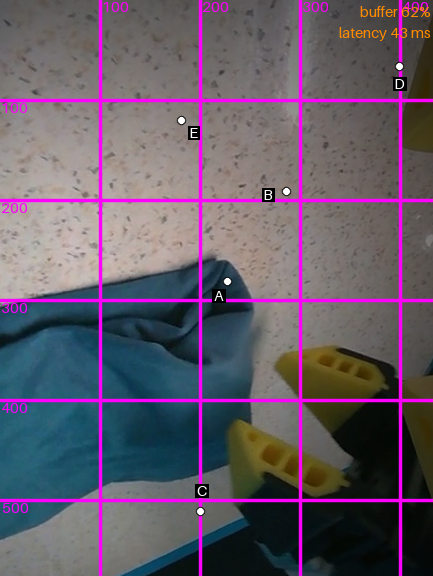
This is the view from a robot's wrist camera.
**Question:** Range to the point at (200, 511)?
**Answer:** about 55.6 centimetres

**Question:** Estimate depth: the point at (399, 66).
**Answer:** about 21.6 centimetres

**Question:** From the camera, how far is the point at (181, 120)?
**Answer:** about 19.6 centimetres

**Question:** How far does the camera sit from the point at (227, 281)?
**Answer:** about 26.7 centimetres

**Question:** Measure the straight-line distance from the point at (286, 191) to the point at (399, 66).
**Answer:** about 8.1 centimetres

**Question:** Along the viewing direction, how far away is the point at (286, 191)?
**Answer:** about 24.7 centimetres

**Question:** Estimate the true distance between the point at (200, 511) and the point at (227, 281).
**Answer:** about 39.2 centimetres

